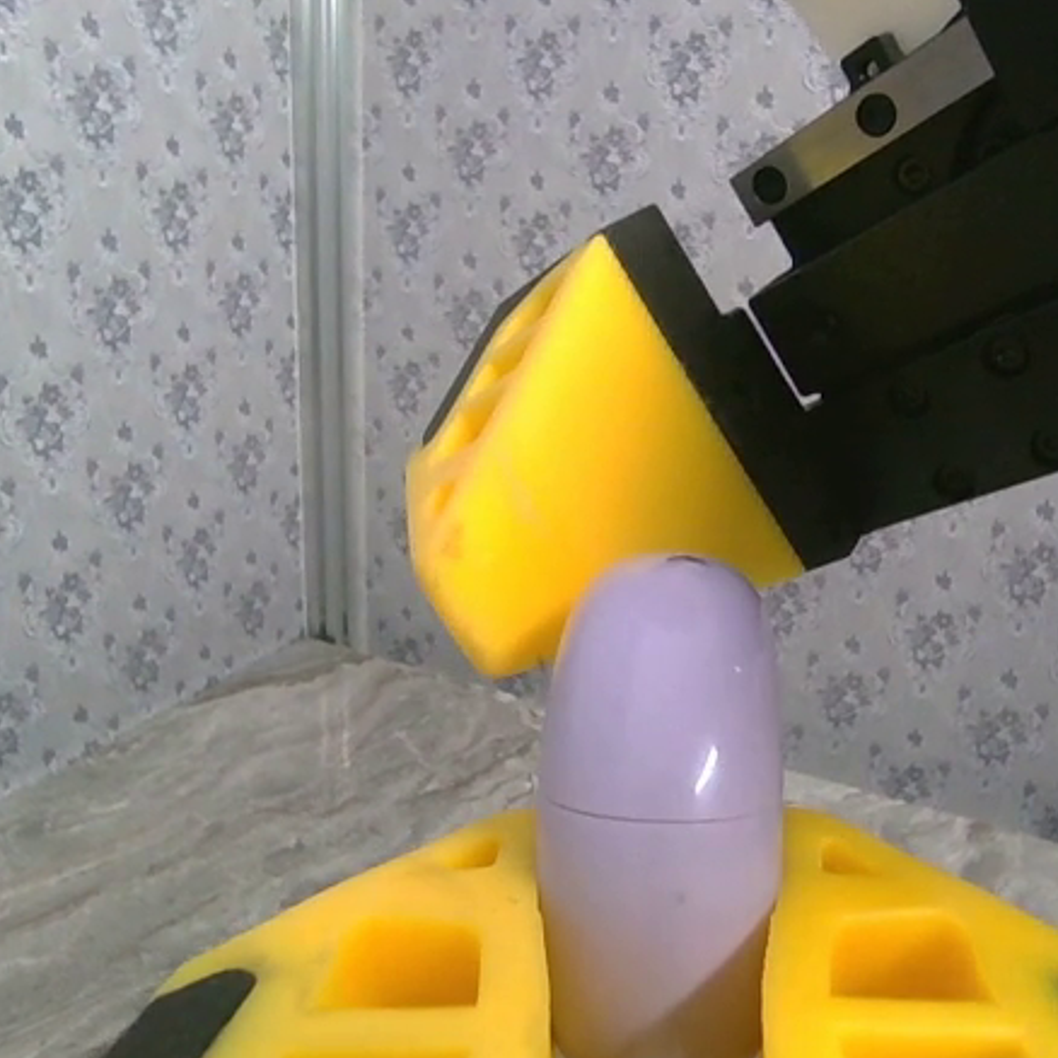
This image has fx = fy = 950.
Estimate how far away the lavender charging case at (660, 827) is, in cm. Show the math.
Physical size ≈ 1.9 cm
Edges: (537, 827), (781, 827)
Size in the image = 781 − 537 = 244 px
Depth = focal length × physical size / size in the image = 950 × 1.9 / 244 = 7.4 cm
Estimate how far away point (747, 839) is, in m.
0.072
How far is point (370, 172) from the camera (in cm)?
80.5
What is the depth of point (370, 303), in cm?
83.8
